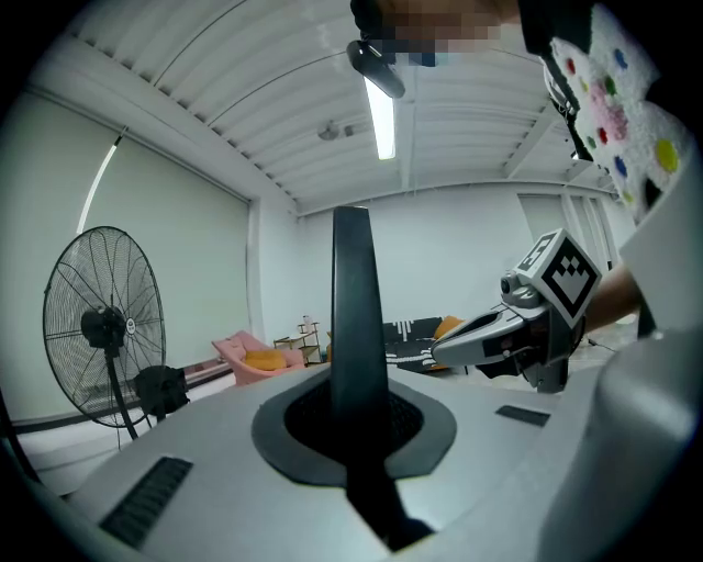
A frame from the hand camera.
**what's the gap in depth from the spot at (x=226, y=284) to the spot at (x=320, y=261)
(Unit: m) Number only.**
1.18

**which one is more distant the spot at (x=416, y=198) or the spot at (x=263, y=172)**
spot at (x=416, y=198)

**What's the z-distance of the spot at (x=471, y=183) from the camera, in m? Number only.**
2.15

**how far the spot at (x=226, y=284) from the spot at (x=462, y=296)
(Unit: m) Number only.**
3.01

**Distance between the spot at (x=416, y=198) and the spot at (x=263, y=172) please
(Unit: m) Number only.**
2.32

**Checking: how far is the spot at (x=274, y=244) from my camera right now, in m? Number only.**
2.15

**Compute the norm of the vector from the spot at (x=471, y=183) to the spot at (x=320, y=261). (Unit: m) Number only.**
2.90

